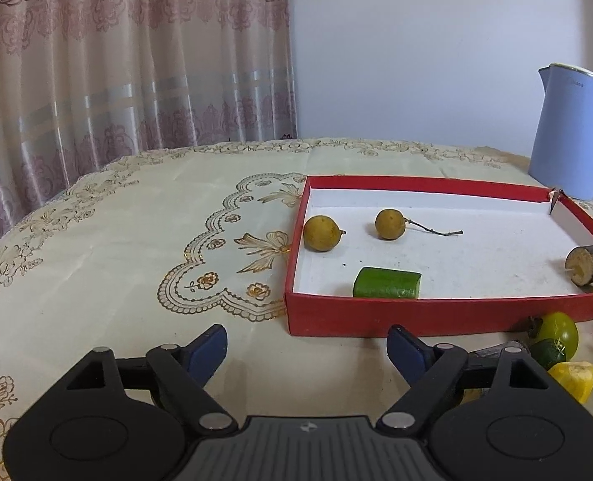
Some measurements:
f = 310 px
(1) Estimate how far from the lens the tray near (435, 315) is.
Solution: 15.8 cm.
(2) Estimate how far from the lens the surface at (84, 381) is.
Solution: 7.3 cm.
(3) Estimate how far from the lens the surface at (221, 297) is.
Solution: 22.0 cm.
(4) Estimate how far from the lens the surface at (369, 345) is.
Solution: 17.3 cm.
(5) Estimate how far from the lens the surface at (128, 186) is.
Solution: 45.7 cm.
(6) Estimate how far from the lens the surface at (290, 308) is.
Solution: 17.0 cm.
